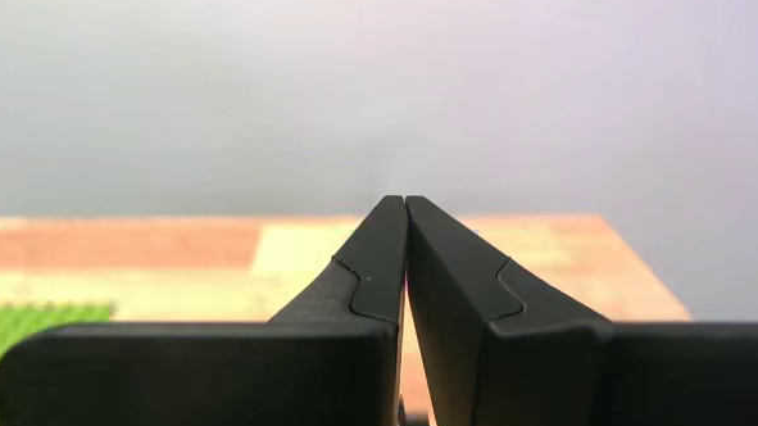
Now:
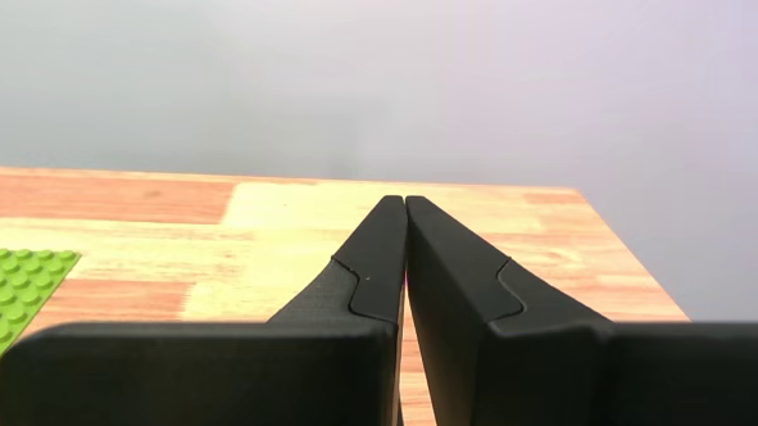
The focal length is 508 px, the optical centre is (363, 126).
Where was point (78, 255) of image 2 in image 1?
[115, 305]
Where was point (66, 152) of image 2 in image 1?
[97, 200]
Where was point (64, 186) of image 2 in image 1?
[99, 237]
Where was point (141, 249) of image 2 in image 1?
[175, 296]
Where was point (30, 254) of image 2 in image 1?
[70, 307]
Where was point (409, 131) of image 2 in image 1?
[431, 163]
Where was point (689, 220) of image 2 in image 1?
[725, 239]
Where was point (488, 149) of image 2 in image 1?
[511, 177]
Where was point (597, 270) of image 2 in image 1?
[626, 298]
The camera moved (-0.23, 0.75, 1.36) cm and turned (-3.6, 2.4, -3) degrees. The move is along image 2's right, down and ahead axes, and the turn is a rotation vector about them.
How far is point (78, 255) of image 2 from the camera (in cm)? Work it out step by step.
Match in image 1: (115, 305)
Lens distortion: small
Without the rotation = (115, 305) rotated by (3.6, -2.4, 3) degrees = (85, 260)
Disparity in x = 85 - 78 = 7 px, too small to triangulate
Depth by eye ≈ 39.5 cm
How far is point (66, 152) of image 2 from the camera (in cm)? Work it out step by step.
Match in image 1: (97, 200)
Lens distortion: small
Without the rotation = (97, 200) rotated by (3.6, -2.4, 3) degrees = (68, 154)
Disparity in x = 68 - 66 = 2 px, too small to triangulate
Depth by eye ≈ 107.3 cm
